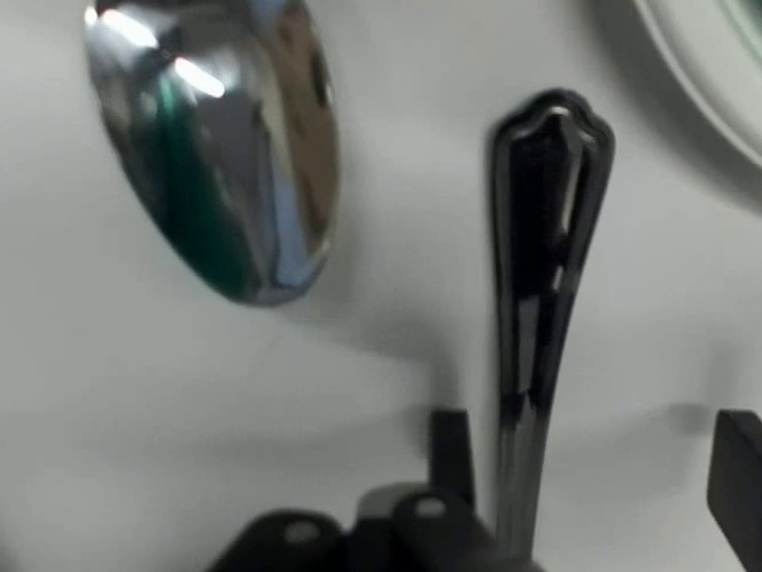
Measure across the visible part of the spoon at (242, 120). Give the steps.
True size ~ 3.4 cm
Endpoints: (111, 143), (331, 106)
Size in the image = sqrt((331 - 111)**2 + (143 - 106)**2) = 223 px
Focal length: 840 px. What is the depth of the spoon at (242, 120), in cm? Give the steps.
Distance from the camera = focal length * true size / size in the image = 840 * 3.4 / 223 = 12.8 cm
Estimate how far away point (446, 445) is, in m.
0.148
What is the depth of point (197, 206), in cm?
13.0
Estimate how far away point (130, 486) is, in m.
0.177
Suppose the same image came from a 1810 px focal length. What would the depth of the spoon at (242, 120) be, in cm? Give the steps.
Distance from the camera = focal length * true size / size in the image = 1810 * 3.4 / 223 = 27.6 cm
